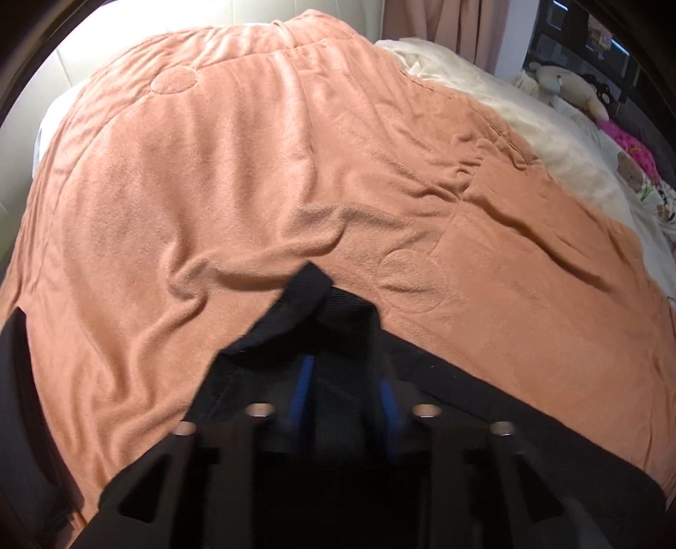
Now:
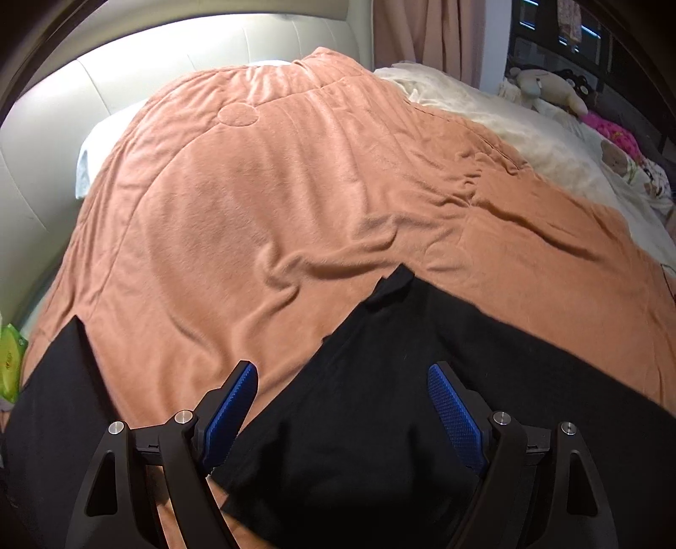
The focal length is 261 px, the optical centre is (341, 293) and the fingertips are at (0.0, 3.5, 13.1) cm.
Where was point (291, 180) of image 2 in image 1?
[218, 156]
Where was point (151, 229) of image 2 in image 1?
[65, 223]
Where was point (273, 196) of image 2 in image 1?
[192, 178]
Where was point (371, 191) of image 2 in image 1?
[323, 171]
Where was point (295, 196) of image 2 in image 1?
[218, 177]
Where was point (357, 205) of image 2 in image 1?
[296, 190]
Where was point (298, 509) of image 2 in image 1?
out of view
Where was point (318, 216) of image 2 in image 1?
[242, 203]
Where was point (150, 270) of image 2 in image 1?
[63, 269]
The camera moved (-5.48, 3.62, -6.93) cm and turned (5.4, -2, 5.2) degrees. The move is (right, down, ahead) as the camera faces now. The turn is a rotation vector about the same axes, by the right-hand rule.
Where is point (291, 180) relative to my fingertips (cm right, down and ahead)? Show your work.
In image 1: (218, 156)
Lens distortion: too large to triangulate
Depth: about 27.0 cm
Right of the camera: about -5.6 cm
Down from the camera: about -12.8 cm
From the fingertips = (right, down, depth) - fingertips = (-5.6, -12.8, 27.0) - (0.0, 3.5, 13.1) = (-5.6, -16.3, 13.9) cm
Between the fingers? no
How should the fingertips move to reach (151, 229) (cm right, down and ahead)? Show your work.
In image 1: (65, 223)
Lens distortion: too large to triangulate
Depth: about 20.8 cm
Right of the camera: about -19.5 cm
Down from the camera: about -6.5 cm
From the fingertips = (right, down, depth) - fingertips = (-19.5, -6.5, 20.8) - (0.0, 3.5, 13.1) = (-19.5, -10.0, 7.7) cm
Between the fingers? no
